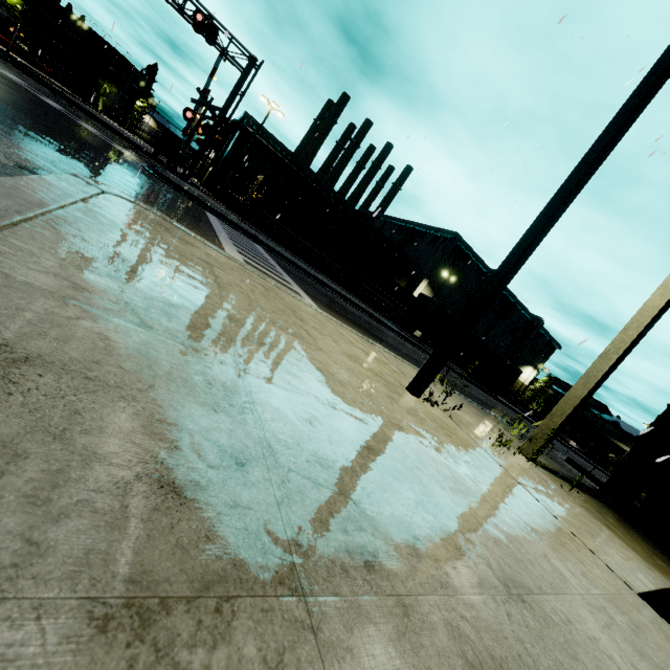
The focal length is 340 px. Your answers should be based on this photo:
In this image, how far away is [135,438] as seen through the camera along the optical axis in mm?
1038

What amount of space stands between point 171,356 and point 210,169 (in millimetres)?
64583

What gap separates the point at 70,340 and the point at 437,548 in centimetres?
179

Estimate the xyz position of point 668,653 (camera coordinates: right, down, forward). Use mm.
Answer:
(2181, 2085, 2191)

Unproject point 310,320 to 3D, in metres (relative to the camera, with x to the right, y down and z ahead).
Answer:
(-0.36, -0.21, 4.90)

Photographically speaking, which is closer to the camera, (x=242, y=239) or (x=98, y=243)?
(x=98, y=243)

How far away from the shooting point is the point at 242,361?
2064mm

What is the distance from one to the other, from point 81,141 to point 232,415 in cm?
1126

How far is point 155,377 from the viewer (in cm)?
138

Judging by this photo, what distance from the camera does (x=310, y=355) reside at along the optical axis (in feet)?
10.5

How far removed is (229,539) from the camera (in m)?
0.93

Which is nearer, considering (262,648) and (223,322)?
(262,648)

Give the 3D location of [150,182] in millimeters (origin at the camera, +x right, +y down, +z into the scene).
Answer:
(-5942, -4899, 10773)

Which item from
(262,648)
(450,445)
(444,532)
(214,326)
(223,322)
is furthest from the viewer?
(450,445)

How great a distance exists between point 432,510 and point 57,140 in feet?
30.2

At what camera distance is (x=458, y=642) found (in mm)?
1125

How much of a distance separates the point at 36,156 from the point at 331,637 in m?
6.33

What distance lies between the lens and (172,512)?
0.90 metres

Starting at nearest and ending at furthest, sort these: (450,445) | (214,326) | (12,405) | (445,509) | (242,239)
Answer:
1. (12,405)
2. (445,509)
3. (214,326)
4. (450,445)
5. (242,239)

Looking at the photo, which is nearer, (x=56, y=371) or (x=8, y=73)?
(x=56, y=371)

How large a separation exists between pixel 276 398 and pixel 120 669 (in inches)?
53.2

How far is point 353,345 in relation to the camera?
533 centimetres

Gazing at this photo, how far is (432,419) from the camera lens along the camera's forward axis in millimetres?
4141
